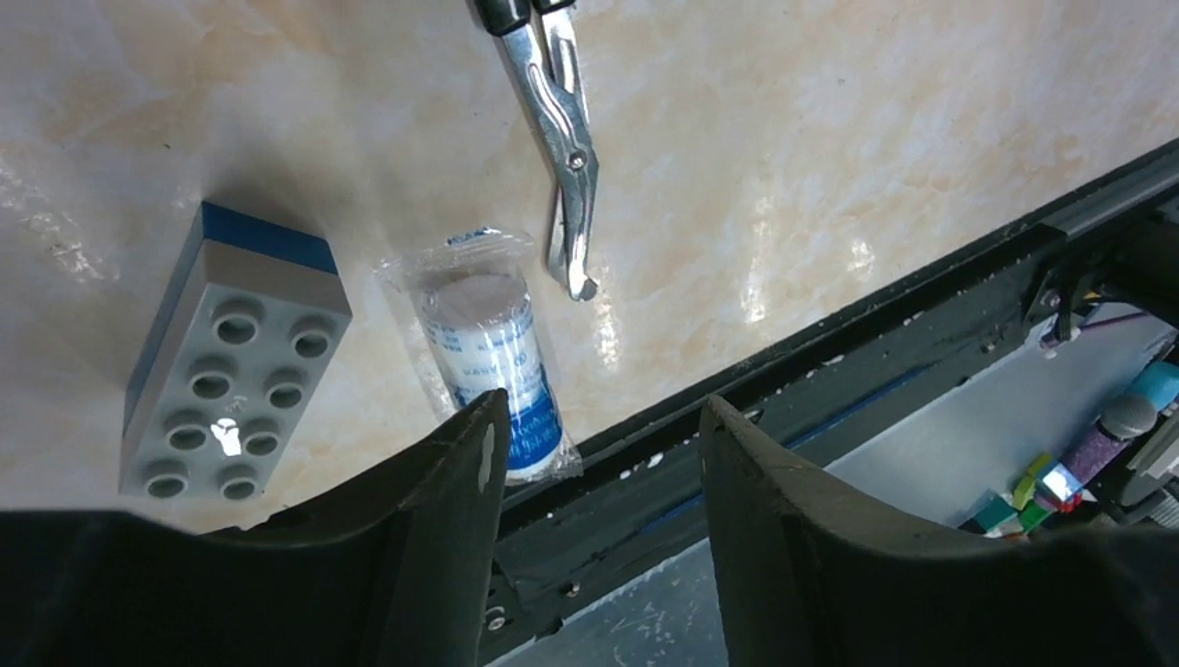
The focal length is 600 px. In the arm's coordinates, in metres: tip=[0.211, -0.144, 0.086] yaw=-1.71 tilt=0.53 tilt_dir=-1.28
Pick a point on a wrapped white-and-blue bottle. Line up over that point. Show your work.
Wrapped white-and-blue bottle: pixel (490, 353)
Going straight down, the gripper lands at: (521, 306)
Offset right in the picture ≈ -0.012 m
Offset up in the picture ≈ -0.013 m
Picture right, in the arm's axes = (cos(yaw), sin(yaw)) = (cos(-1.71), sin(-1.71)) = (-0.139, -0.990)
Picture up, in the arm's axes = (-sin(yaw), cos(yaw)) = (0.990, -0.139)
Move = offset right * picture right + offset up * picture up = -0.012 * (-0.139, -0.990) + (-0.013) * (0.990, -0.139) = (-0.011, 0.014) m
Goal = tip + move = (0.211, -0.144) + (-0.011, 0.014) = (0.200, -0.130) m
Length of the move = sqrt((-0.011)^2 + 0.014^2) = 0.018 m
Lined up before moving (within 0.02 m)? 0.018 < 0.02, so yes
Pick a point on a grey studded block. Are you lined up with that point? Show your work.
Grey studded block: pixel (230, 367)
Going straight down, the gripper lands at: (521, 306)
Offset right in the picture ≈ -0.075 m
Offset up in the picture ≈ 0.017 m (measured in the arm's xy plane; from this camera angle, the point appears below the landing spot)
Picture right, in the arm's axes = (cos(yaw), sin(yaw)) = (cos(-1.71), sin(-1.71)) = (-0.139, -0.990)
Picture up, in the arm's axes = (-sin(yaw), cos(yaw)) = (0.990, -0.139)
Move = offset right * picture right + offset up * picture up = -0.075 * (-0.139, -0.990) + 0.017 * (0.990, -0.139) = (0.027, 0.072) m
Goal = tip + move = (0.211, -0.144) + (0.027, 0.072) = (0.238, -0.072) m
Length of the move = sqrt(0.027^2 + 0.072^2) = 0.077 m
Lined up (within 0.02 m)? 0.077 >= 0.02, so no
